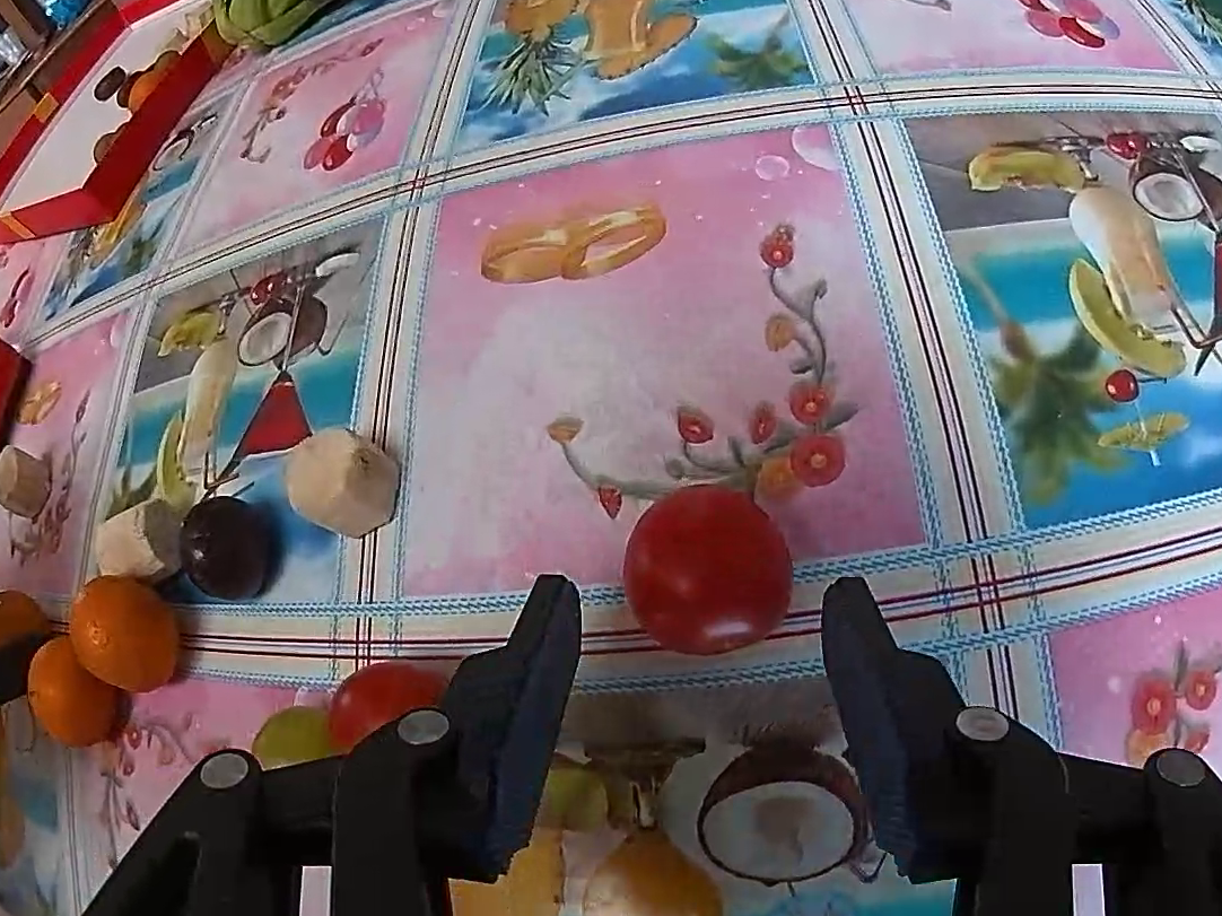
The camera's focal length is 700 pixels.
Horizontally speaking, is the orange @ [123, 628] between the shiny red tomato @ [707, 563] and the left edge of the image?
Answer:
yes
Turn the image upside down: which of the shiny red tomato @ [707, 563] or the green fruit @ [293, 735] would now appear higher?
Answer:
the green fruit
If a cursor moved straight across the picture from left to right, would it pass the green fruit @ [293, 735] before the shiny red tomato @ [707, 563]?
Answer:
yes
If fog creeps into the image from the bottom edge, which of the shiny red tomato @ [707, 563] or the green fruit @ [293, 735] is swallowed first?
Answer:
the green fruit
